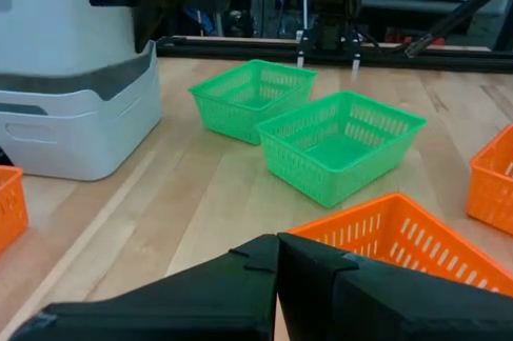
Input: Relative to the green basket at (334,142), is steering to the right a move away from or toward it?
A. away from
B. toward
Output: B. toward
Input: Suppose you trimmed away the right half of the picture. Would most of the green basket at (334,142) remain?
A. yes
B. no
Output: B. no
